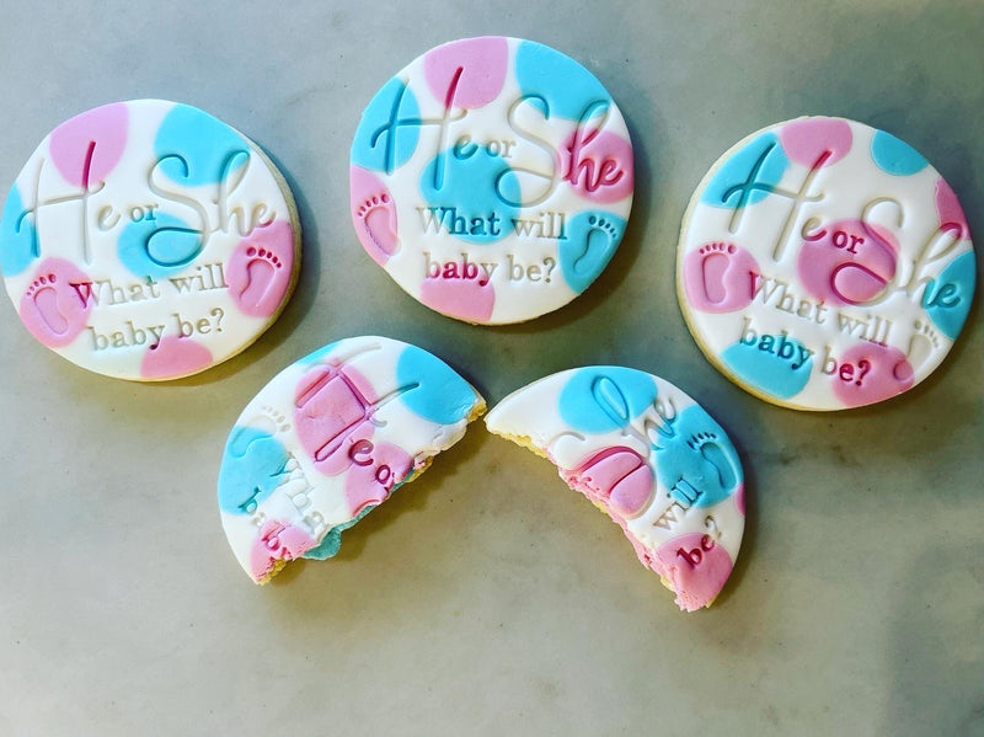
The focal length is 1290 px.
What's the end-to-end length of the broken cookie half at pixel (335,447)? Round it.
about 0.07 m
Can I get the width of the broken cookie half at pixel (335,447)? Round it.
about 0.04 m
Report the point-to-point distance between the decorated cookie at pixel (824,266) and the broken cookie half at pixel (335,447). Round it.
about 0.12 m
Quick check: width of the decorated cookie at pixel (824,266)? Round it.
about 0.07 m
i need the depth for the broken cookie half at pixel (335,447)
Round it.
about 0.31 m
